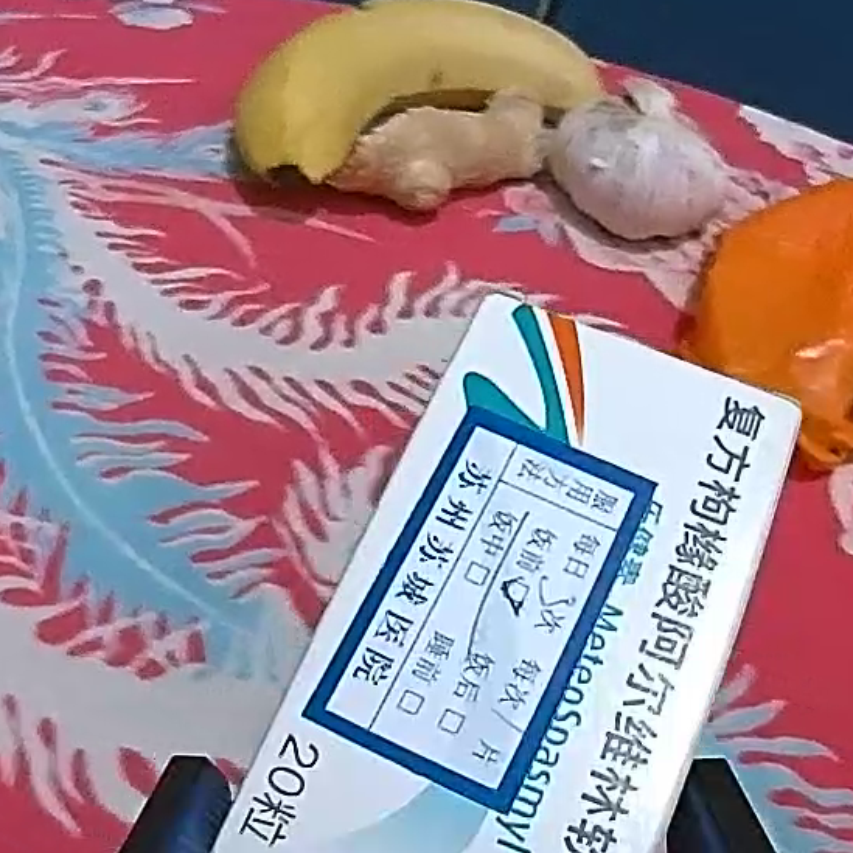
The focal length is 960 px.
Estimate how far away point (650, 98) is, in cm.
26.4
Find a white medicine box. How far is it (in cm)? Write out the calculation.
Position in the image: (527, 634)
Opposite edges: (342, 576), (703, 722)
Size in pixels = sqrt((703 - 342)**2 + (722 - 576)**2) = 389 px
Physical size ~ 4.9 cm
Distance = focal length * physical size / size in pixels = 960 * 4.9 / 389 = 12.1 cm
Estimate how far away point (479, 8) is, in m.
0.286
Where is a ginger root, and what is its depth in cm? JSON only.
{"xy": [449, 153], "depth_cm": 25.1}
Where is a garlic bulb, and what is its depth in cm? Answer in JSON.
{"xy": [636, 176], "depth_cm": 25.7}
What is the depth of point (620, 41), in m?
0.510
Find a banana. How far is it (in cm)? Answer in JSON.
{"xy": [403, 75], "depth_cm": 27.0}
